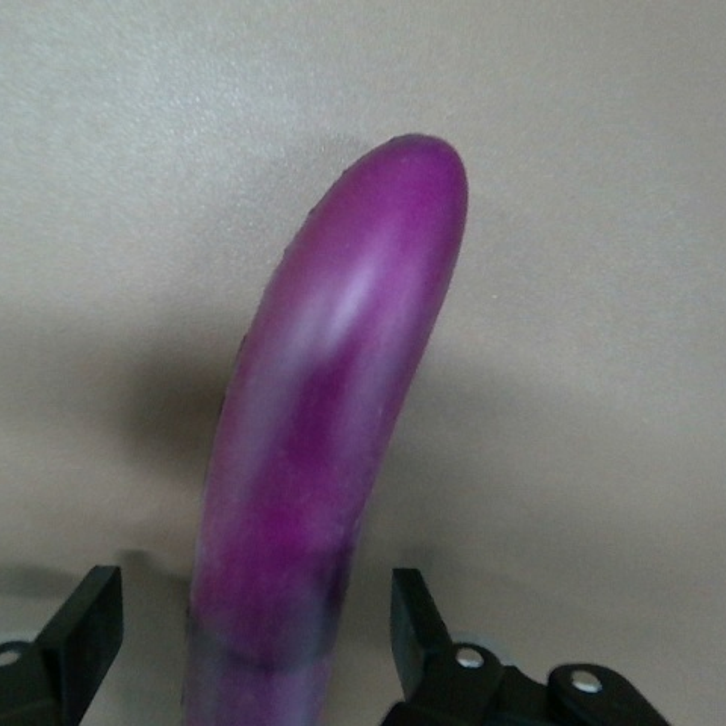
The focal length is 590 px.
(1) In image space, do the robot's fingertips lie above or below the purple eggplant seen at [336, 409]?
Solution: below
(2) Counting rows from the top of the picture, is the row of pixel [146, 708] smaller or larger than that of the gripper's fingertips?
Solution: larger
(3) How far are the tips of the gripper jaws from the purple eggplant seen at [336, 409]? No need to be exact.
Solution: 3 inches
